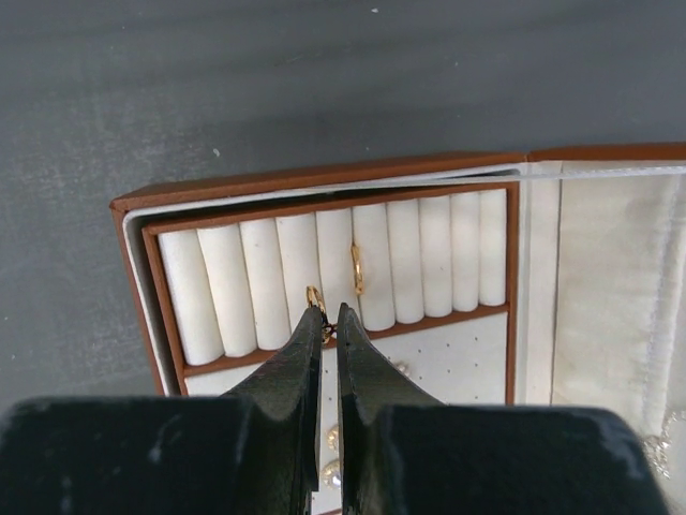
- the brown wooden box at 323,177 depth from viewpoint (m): 0.168
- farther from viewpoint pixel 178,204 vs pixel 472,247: pixel 472,247
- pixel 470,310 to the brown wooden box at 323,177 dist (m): 0.092
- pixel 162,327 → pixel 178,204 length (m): 0.050
